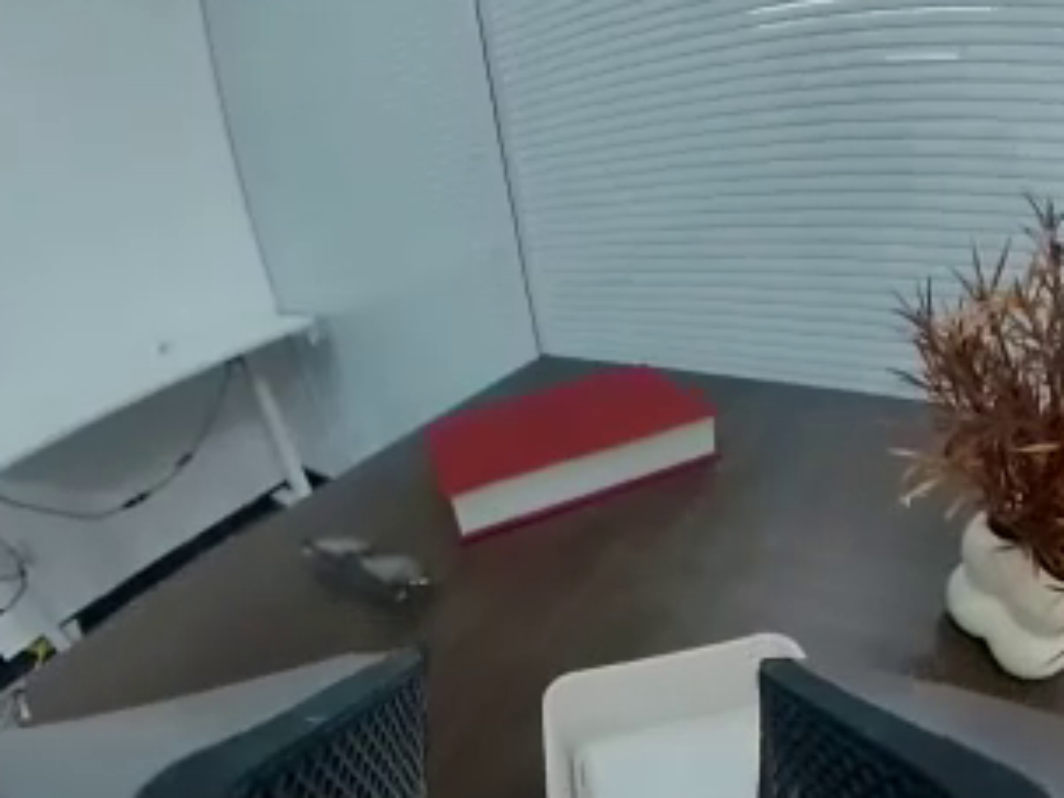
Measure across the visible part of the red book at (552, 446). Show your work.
Real size ≈ 26.7 cm
Opposite edges: (441, 482), (702, 399)
Apparent size = √((702 - 441)² + (482 - 399)²) = 274 px
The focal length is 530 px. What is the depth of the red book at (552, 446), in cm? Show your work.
Depth = focal length · real size / apparent size = 530 · 26.7 / 274 = 51.6 cm
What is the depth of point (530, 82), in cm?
76.7
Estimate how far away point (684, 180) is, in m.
0.708
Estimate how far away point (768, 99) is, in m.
0.597
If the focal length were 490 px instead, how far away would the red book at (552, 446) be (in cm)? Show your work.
Depth = focal length · real size / apparent size = 490 · 26.7 / 274 = 47.7 cm
